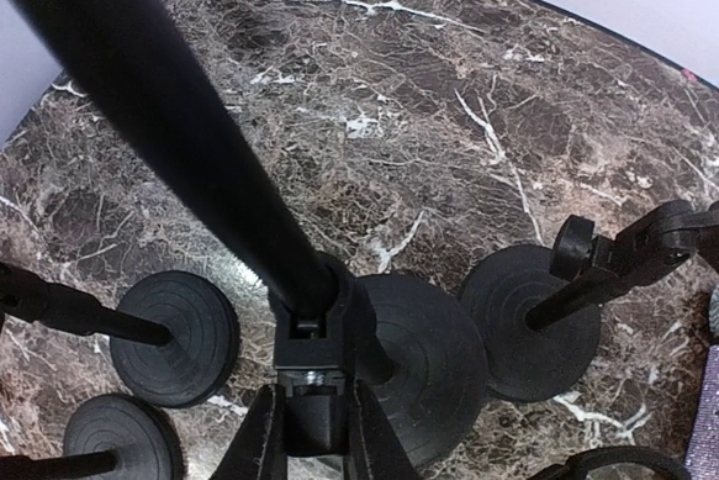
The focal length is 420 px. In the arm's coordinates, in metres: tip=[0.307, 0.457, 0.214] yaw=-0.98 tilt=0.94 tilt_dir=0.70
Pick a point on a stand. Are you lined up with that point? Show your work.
Stand: at (530, 297)
Going straight down, the gripper lands at: (356, 393)
Error right in the picture ~ 0.126 m
Error up in the picture ~ 0.054 m
Picture right, in the arm's axes = (cos(yaw), sin(yaw)) = (cos(-0.98), sin(-0.98)) = (0.557, -0.830)
Picture up, in the arm's axes = (-sin(yaw), cos(yaw)) = (0.830, 0.557)
Move = error right * picture right + error up * picture up = 0.126 * (0.557, -0.830) + 0.054 * (0.830, 0.557) = (0.115, -0.075) m
Target = tip + move = (0.307, 0.457) + (0.115, -0.075) = (0.422, 0.382) m
Distance to move = sqrt(0.115**2 + (-0.075)**2) = 0.137 m
Lined up (within 0.02 m)? 0.137 >= 0.02, so no
